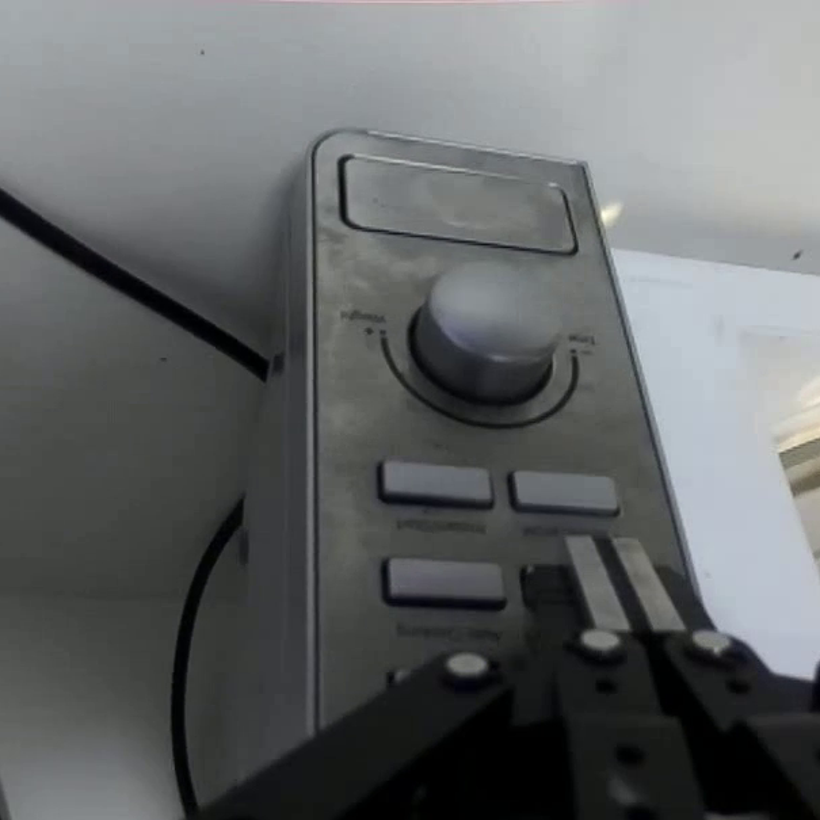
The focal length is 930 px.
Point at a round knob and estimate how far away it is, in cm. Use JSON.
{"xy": [485, 334], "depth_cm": 19.6}
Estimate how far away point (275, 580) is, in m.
0.20
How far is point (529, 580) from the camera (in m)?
0.17
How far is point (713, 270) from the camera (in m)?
0.29
